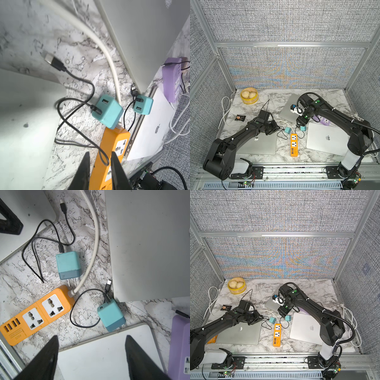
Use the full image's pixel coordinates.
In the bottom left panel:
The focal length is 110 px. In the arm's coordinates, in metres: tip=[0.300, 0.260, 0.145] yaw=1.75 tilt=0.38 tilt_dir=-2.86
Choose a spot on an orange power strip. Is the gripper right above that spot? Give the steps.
Orange power strip: at (36, 314)
Spot straight below the gripper: (96, 301)
Error right in the picture ≈ -0.115 m
Error up in the picture ≈ -0.020 m
Picture right, in the arm's axes = (cos(yaw), sin(yaw)) = (cos(1.75), sin(1.75)) = (-0.178, 0.984)
Picture up, in the arm's axes = (-sin(yaw), cos(yaw)) = (-0.984, -0.178)
Move = error right × picture right + error up × picture up = -0.115 × (-0.178, 0.984) + (-0.020) × (-0.984, -0.178) = (0.040, -0.110) m
New position = tip + move = (0.300, 0.260) + (0.040, -0.110) = (0.340, 0.150) m
Length of the move = √(0.040² + (-0.110)²) = 0.117 m
Lined up (within 0.02 m)? 0.117 ≥ 0.02, so no
